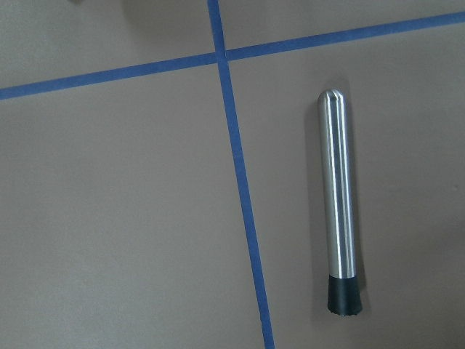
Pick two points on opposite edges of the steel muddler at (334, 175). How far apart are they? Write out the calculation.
Actual size ~ 21.0 cm
Endpoints: (328, 90), (345, 315)
Size in pixels = sqrt((345 - 328)**2 + (315 - 90)**2) = 226 px
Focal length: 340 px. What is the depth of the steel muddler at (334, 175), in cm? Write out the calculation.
Distance from the camera = focal length * actual size / size in pixels = 340 * 21.0 / 226 = 31.6 cm
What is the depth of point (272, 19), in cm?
30.9
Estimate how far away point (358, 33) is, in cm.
31.3
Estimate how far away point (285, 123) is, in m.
0.321
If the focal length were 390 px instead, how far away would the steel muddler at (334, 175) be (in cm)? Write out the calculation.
Distance from the camera = focal length * actual size / size in pixels = 390 * 21.0 / 226 = 36.2 cm
